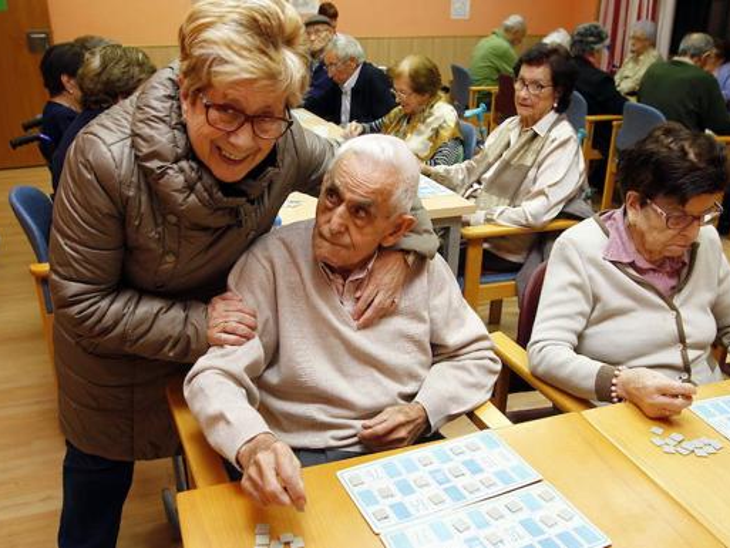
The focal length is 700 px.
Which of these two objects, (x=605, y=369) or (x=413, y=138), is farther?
(x=413, y=138)

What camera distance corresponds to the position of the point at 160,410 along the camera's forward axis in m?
1.55

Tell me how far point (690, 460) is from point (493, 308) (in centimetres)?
218

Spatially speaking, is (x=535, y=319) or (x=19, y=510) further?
(x=19, y=510)

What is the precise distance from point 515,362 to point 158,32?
6297 millimetres

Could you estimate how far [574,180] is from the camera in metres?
2.78

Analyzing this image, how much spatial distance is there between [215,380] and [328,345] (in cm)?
26

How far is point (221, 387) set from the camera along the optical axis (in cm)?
125

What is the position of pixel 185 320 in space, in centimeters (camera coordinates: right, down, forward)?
(-34, 9, 133)

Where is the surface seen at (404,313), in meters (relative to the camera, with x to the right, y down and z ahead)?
(0.08, 0.08, 1.47)

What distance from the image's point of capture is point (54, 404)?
277cm

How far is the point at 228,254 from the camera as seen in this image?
4.57 ft

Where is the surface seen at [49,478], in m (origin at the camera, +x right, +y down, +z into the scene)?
(-1.06, 0.69, 2.34)

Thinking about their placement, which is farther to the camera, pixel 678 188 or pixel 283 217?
pixel 283 217

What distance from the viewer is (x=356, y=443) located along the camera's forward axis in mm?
1427

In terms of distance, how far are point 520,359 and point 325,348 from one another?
21.2 inches

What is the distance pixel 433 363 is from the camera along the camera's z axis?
1.54 meters

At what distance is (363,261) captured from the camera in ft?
4.80

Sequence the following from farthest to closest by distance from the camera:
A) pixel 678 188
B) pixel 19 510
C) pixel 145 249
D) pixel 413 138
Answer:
pixel 413 138 > pixel 19 510 > pixel 678 188 > pixel 145 249

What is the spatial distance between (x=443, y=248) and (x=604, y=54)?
6345 millimetres

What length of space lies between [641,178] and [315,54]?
3670 millimetres

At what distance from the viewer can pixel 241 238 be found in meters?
1.38

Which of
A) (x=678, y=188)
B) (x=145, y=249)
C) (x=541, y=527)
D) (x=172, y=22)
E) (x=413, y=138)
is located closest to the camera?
(x=541, y=527)
